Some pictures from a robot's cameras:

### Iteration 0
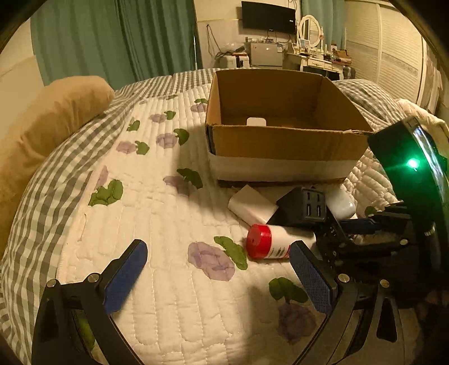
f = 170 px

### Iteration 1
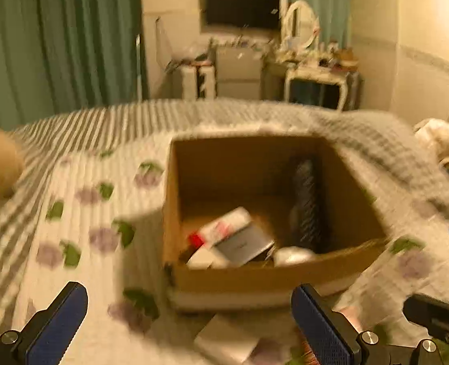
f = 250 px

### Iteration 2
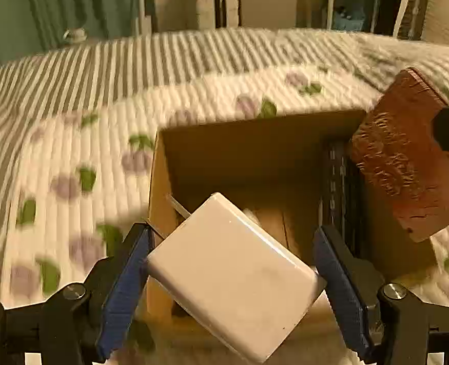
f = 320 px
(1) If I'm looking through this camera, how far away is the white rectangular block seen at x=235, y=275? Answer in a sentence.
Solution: The white rectangular block seen at x=235, y=275 is at a depth of 101mm.
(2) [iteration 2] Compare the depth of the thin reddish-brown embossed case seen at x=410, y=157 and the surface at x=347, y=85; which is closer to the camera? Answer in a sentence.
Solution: Weighing the thin reddish-brown embossed case seen at x=410, y=157 against the surface at x=347, y=85 for camera distance, the nearer is the thin reddish-brown embossed case seen at x=410, y=157.
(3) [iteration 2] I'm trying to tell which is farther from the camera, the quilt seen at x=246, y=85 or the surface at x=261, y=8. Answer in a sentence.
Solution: In terms of distance to the camera, between the quilt seen at x=246, y=85 and the surface at x=261, y=8 the larger belongs to the surface at x=261, y=8.
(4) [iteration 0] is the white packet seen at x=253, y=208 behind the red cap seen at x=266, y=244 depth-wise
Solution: Yes
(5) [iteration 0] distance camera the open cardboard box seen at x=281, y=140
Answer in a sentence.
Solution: The open cardboard box seen at x=281, y=140 sits 168mm from the camera.
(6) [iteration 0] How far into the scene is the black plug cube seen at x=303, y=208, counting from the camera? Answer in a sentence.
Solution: The distance from the camera to the black plug cube seen at x=303, y=208 is 160mm.
